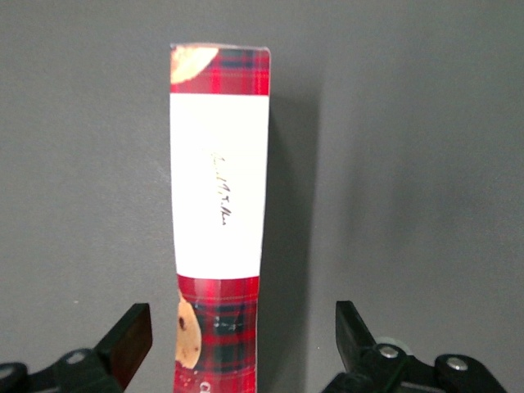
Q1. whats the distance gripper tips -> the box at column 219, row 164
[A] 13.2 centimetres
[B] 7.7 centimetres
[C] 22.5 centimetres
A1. B

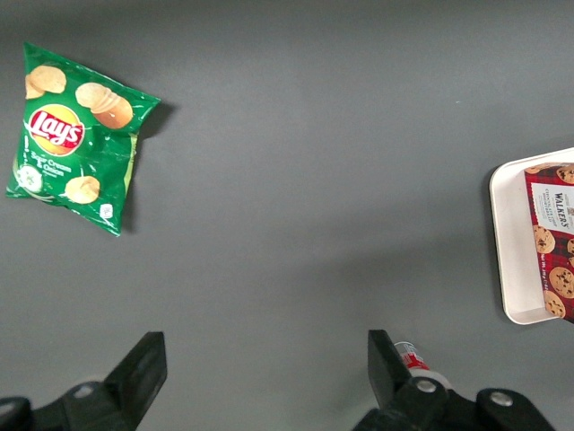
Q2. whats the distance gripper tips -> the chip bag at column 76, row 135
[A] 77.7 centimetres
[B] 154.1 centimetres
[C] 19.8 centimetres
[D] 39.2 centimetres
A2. D

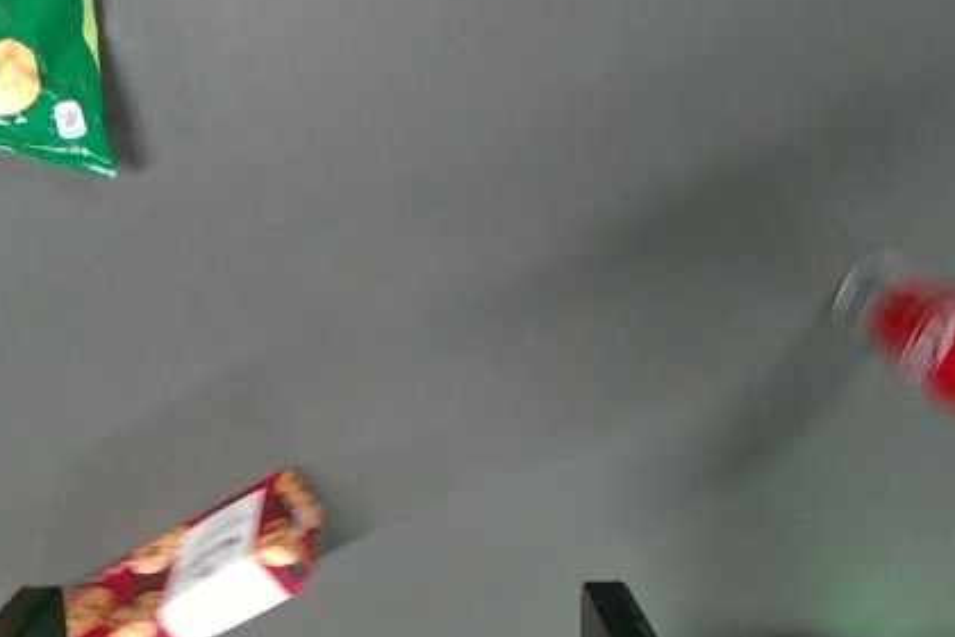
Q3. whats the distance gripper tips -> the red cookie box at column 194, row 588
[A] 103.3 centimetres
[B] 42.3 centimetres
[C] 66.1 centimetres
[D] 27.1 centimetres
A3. B

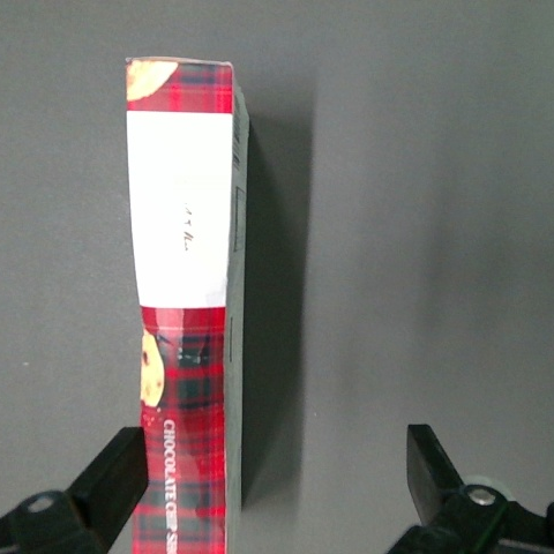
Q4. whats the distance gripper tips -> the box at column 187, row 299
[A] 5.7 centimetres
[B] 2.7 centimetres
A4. A

